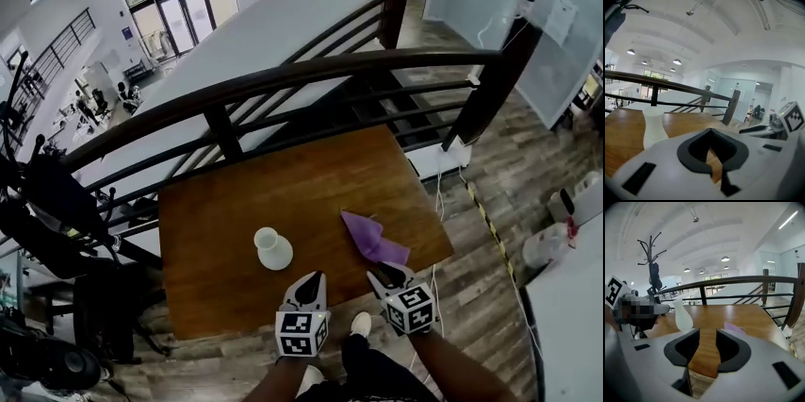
Input: Tell me how far into the scene the surface at column 736, row 116 sits, measured from the camera.
Output: The depth is 3.14 m.
Input: What's the distance to the surface at column 703, row 95 from the camera position?
Output: Its depth is about 0.81 m.
Input: Say the depth of the surface at column 718, row 56.
Output: The surface at column 718, row 56 sits about 2.07 m away.
Input: Find the distance between the surface at column 667, row 50 and the camera.
Output: It's about 3.03 m away.
Input: Which is nearest the camera out of the surface at column 754, row 127 and the surface at column 715, row 71?
Output: The surface at column 754, row 127 is in front.
